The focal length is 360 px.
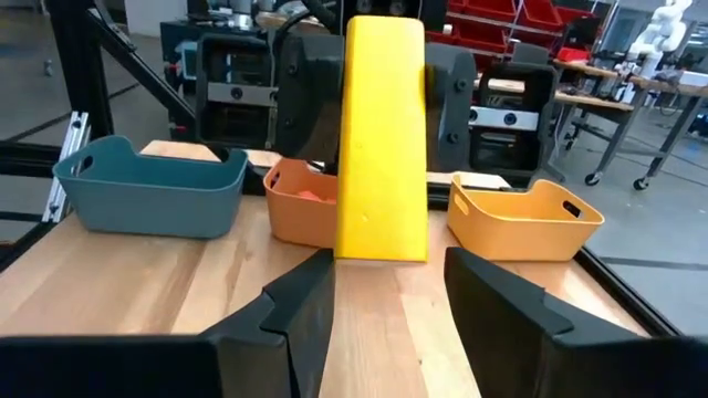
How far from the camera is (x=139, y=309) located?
0.347 meters

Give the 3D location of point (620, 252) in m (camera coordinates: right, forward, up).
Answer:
(1.716, 2.304, -0.337)

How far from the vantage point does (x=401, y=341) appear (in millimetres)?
362

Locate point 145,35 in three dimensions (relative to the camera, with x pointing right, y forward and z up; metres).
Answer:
(-3.000, 5.049, 2.349)

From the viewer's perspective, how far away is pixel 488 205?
604mm

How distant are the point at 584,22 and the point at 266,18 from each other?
3.496 metres

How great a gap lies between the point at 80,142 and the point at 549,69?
0.549 metres

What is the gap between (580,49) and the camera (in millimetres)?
3840

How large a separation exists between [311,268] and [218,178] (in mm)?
491

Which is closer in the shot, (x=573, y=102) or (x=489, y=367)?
(x=489, y=367)

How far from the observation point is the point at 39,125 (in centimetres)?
253.7

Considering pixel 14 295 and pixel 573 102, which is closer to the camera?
pixel 14 295

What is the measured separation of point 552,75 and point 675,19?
12.024ft

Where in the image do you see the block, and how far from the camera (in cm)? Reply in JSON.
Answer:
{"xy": [383, 138], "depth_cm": 11.4}

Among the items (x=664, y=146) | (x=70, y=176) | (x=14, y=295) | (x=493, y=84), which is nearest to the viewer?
(x=493, y=84)

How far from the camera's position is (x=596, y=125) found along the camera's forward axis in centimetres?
373.9

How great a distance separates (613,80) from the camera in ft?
10.385

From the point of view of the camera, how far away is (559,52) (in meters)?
3.760
